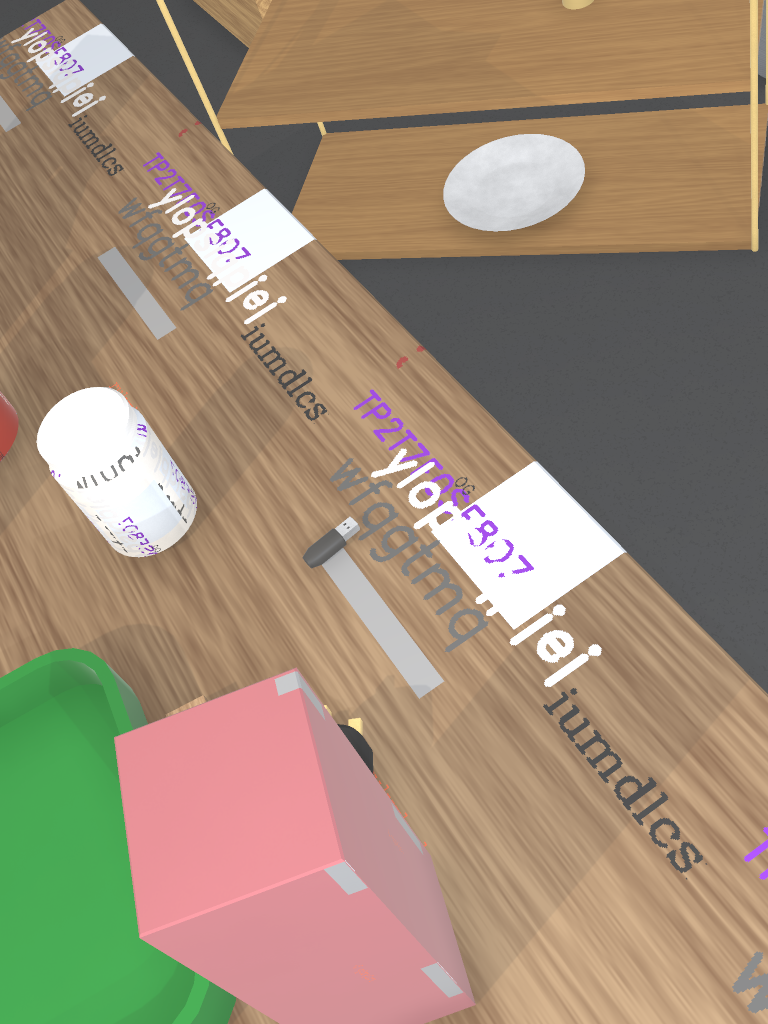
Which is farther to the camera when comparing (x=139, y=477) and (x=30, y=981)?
(x=139, y=477)

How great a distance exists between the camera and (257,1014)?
0.53m

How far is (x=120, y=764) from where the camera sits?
0.38m

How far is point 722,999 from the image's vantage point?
0.48m

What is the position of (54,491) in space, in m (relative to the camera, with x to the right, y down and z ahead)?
(-0.219, -0.014, 0.754)

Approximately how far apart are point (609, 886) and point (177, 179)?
653 millimetres

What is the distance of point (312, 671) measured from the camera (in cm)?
62.3

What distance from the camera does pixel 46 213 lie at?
0.94 m

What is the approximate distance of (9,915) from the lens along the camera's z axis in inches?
23.00

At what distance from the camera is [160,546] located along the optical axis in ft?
2.26

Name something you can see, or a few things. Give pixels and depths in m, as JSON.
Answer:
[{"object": "box", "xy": [284, 864], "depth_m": 0.348}, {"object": "jar", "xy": [117, 471], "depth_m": 0.635}]

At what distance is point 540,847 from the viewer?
535 mm

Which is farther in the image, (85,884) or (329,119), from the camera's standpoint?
(329,119)

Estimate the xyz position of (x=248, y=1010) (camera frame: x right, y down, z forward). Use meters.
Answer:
(-0.063, 0.232, 0.528)

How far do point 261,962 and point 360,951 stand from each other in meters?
0.04

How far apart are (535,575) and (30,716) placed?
0.981 ft

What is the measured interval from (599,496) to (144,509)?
901 millimetres

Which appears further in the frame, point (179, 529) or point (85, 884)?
point (179, 529)
